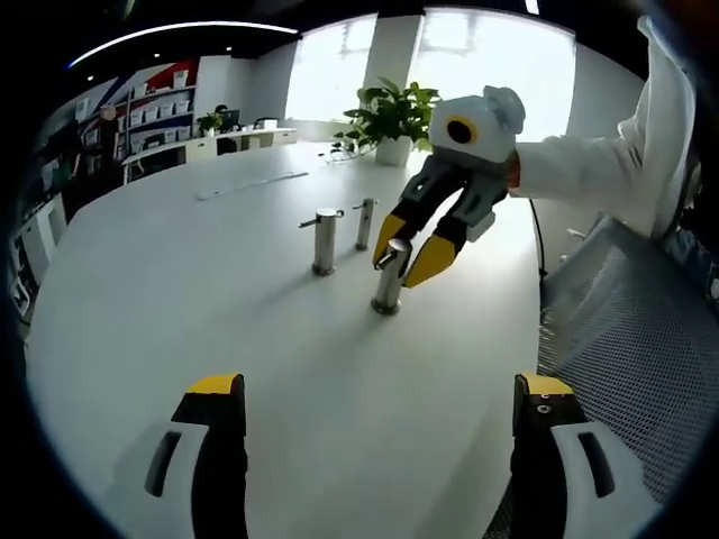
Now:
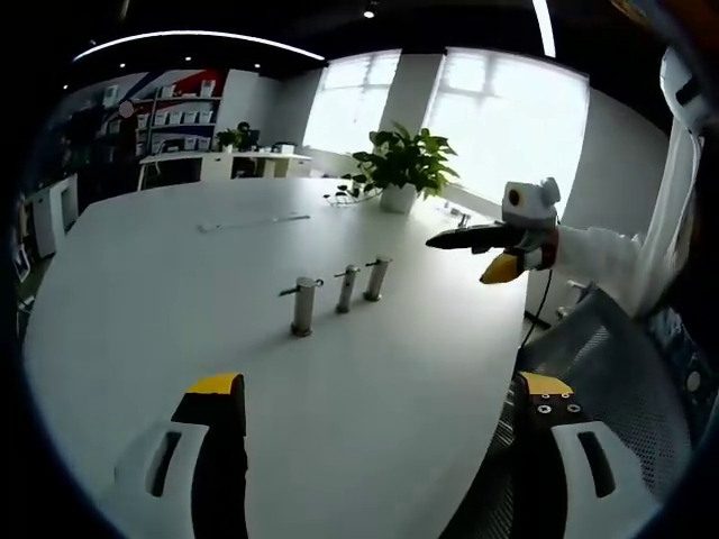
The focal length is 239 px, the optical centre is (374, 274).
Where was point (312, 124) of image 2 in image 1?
[292, 95]
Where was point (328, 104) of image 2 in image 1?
[307, 75]
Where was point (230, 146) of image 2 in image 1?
[212, 130]
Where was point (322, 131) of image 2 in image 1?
[304, 102]
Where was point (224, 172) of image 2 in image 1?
[209, 154]
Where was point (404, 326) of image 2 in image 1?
hidden
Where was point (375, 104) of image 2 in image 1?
[356, 69]
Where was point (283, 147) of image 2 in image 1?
[265, 122]
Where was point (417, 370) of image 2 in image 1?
[448, 299]
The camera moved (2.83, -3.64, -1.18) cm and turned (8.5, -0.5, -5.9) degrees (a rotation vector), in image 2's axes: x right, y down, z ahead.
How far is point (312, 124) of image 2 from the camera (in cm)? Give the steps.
Match in image 1: (292, 95)
Lens distortion: too large to triangulate
Depth by eye ≈ 354.1 cm
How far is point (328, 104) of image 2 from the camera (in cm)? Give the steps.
Match in image 1: (307, 75)
Lens distortion: too large to triangulate
Depth by eye ≈ 325.7 cm
